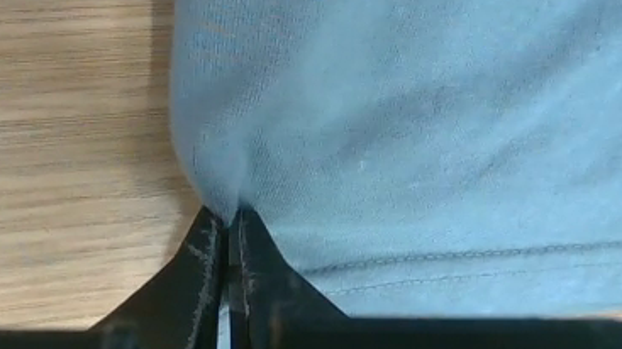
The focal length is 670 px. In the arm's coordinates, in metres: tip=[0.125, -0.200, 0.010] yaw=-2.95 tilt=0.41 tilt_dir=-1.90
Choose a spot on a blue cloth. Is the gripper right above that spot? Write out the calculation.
Blue cloth: at (482, 5)
Spot straight below the gripper: (227, 220)
Error right in the picture ≈ 0.052 m
Error up in the picture ≈ 0.048 m
Picture right, in the arm's axes = (cos(yaw), sin(yaw)) = (cos(-2.95), sin(-2.95)) = (-0.982, -0.190)
Picture up, in the arm's axes = (-sin(yaw), cos(yaw)) = (0.190, -0.982)
Move = error right · picture right + error up · picture up = 0.052 · (-0.982, -0.190) + 0.048 · (0.190, -0.982) = (-0.042, -0.057) m
Target = tip + move = (0.125, -0.200) + (-0.042, -0.057) = (0.083, -0.257) m
Length of the move = √((-0.042)² + (-0.057)²) = 0.071 m
Lined up (within 0.02 m)? 0.071 ≥ 0.02, so no
